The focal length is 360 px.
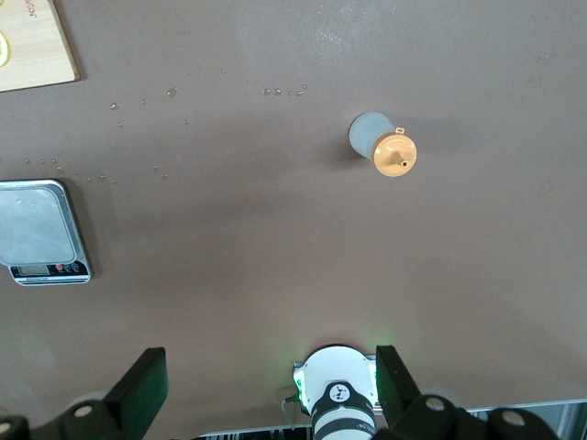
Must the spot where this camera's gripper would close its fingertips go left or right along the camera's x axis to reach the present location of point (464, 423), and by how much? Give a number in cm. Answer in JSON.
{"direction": "right", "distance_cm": 5.9}

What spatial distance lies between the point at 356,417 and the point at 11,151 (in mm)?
745

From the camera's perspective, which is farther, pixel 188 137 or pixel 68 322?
pixel 68 322

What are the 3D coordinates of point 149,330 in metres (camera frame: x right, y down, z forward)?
(-0.308, 0.229, 0.741)

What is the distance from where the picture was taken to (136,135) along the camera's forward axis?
0.58 meters

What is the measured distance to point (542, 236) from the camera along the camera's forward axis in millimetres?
658

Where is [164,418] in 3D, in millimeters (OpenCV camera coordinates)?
(-316, 475, 848)

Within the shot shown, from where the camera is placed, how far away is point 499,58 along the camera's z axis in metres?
0.54

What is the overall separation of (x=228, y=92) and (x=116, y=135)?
0.20 meters

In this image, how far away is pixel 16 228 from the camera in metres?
0.60

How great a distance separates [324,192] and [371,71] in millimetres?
208

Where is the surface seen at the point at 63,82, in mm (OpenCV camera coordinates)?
(-360, -215, 546)

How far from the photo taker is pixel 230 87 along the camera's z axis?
552mm

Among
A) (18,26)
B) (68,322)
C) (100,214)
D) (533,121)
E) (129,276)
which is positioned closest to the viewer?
(18,26)

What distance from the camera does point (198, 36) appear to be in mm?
523

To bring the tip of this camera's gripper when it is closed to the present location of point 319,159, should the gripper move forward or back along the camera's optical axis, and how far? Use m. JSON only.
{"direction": "forward", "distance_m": 0.434}

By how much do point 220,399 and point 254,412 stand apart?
8.9 cm

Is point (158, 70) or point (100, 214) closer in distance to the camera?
point (158, 70)

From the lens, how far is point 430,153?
59.5 centimetres

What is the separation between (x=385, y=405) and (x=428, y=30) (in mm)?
548

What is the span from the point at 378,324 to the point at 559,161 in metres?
0.44

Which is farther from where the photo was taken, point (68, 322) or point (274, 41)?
point (68, 322)

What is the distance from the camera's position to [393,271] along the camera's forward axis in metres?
0.69

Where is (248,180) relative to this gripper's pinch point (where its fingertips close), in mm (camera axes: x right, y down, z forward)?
(-71, -131, 448)

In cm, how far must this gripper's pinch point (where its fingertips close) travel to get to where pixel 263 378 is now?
70.1

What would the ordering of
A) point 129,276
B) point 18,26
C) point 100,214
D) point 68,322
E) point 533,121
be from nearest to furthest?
point 18,26 → point 533,121 → point 100,214 → point 129,276 → point 68,322

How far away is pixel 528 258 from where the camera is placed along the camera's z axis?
2.218 feet
